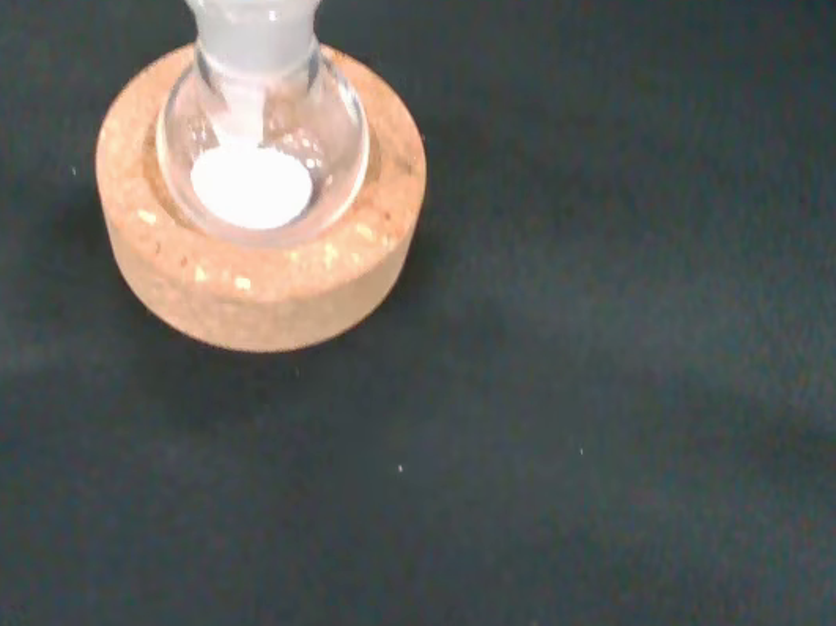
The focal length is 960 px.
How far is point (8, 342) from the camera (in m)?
0.233
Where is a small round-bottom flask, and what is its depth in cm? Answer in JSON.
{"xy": [263, 143], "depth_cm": 21.3}
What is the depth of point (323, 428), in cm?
23.0
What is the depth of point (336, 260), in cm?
21.9
